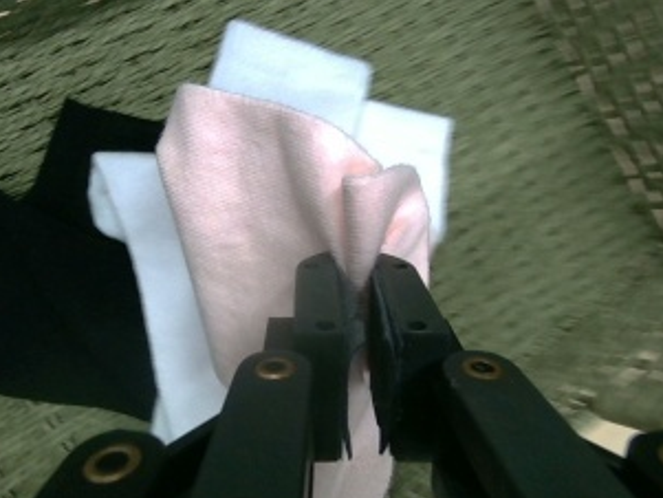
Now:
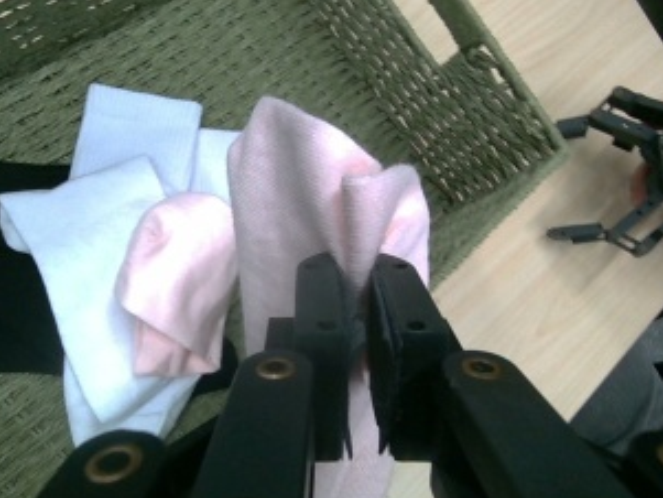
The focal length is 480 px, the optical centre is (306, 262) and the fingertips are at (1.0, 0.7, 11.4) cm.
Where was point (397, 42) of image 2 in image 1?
[655, 13]
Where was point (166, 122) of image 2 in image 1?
[323, 84]
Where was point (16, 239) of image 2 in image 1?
[109, 218]
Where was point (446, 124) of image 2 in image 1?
out of view
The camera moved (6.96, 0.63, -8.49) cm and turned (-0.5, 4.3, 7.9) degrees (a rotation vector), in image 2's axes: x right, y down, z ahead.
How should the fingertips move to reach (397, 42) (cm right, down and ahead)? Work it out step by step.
Match in image 1: (655, 13)
Lens distortion: small
Without the rotation = (655, 13) rotated by (0.5, -4.3, -7.9) degrees = (569, -22)
Disparity in x = 569 - 397 = 172 px
Pixels from centre = 569 - 306 = 263 px
Depth = (focal length · move right - pixels from centre · move ahead) / disparity = (480 · 6.96 - 263 · (-8.49)) / 172 = (3340.8 - (-2232.87)) / 172 = 5573.67 / 172 = 32.4 cm
Right of the camera = (x - centre x) · depth / focal length = (397 - 306) · 32.4 / 480 = 6.1 cm
Down from the camera = (y - centre y) · depth / focal length = (42 - 262) · 32.4 / 480 = -14.8 cm
Offset = (right, down, depth) - fingertips = (6.1, -14.8, 32.4) - (1.0, 0.7, 11.4) = (5.1, -15.5, 21.0) cm
Is that point where the fingertips would close? no
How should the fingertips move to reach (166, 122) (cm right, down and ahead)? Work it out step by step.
Match in image 1: (323, 84)
Lens distortion: small
Without the rotation = (323, 84) rotated by (0.5, -4.3, -7.9) degrees = (262, 81)
Disparity in x = 262 - 166 = 96 px
Pixels from centre = 262 - 306 = -44 px
Depth = (focal length · move right - pixels from centre · move ahead) / disparity = (480 · 6.96 - (-44) · (-8.49)) / 96 = (3340.8 - 373.56) / 96 = 2967.24 / 96 = 30.9 cm
Right of the camera = (x - centre x) · depth / focal length = (166 - 306) · 30.9 / 480 = -9.0 cm
Down from the camera = (y - centre y) · depth / focal length = (122 - 262) · 30.9 / 480 = -9.0 cm
Offset = (right, down, depth) - fingertips = (-9.0, -9.0, 30.9) - (1.0, 0.7, 11.4) = (-10.0, -9.7, 19.5) cm
Is that point where the fingertips would close? no
